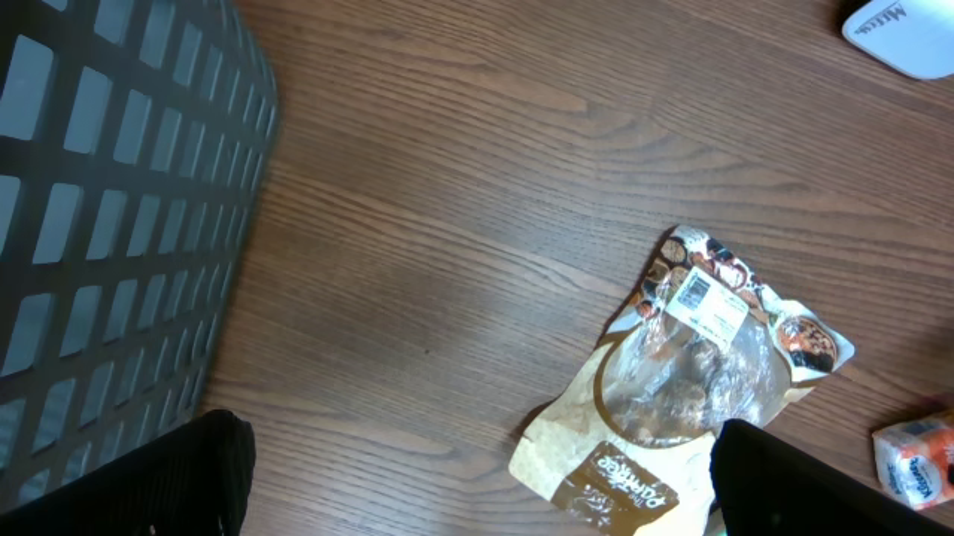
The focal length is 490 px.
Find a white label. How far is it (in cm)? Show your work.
Location: (707, 307)
Opposite edges: (680, 288), (738, 328)
Apparent size = sqrt((738 - 680)^2 + (328 - 288)^2) = 70 px
True size ≈ 4.8 cm
Distance from the camera = focal length * true size / apparent size = 490 * 4.8 / 70 = 33.6 cm
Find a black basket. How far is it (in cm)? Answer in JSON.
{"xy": [140, 112], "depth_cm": 18.2}
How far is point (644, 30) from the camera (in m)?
0.365
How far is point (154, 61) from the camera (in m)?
0.182
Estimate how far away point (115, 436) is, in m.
0.234
